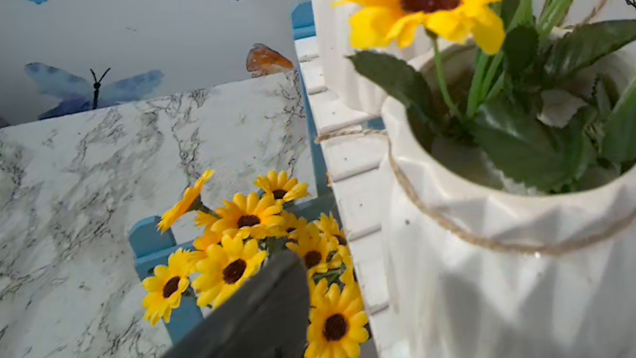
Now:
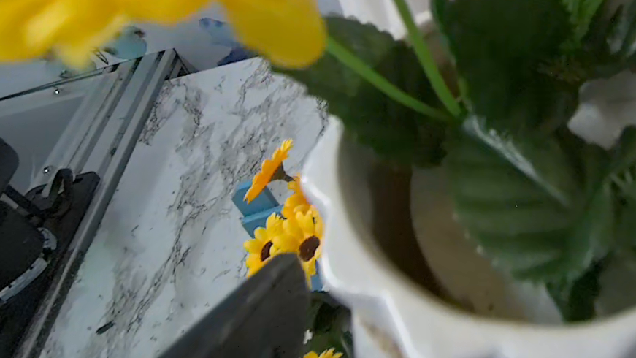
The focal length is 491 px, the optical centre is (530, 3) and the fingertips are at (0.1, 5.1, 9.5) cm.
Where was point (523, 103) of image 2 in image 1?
[513, 102]
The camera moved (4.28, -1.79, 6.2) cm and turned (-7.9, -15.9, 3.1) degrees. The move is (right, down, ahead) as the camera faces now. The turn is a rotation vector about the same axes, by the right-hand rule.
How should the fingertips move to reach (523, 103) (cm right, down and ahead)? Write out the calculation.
Match in image 1: (513, 102)
Lens distortion: small
Without the rotation = (513, 102) rotated by (7.9, 15.9, -3.1) degrees = (655, 32)
Shift in x = 655 - 523 = 132 px
Pixels from centre = 655 - 530 = 125 px
Depth = (focal length * move right - pixels from centre * move ahead) / shift = (491 * 4.28 - 125 * 6.2) / 132 = (2101.48 - 775) / 132 = 1326.48 / 132 = 10.0 cm
Right of the camera = (x - centre x) * depth / focal length = (523 - 530) * 10.0 / 491 = -0.1 cm
Down from the camera = (y - centre y) * depth / focal length = (103 - 3) * 10.0 / 491 = 2.0 cm
Offset = (right, down, depth) - fingertips = (-0.1, 2.0, 10.0) - (0.1, 5.1, 9.5) = (-0.2, -3.1, 0.5) cm
Between the fingers? no
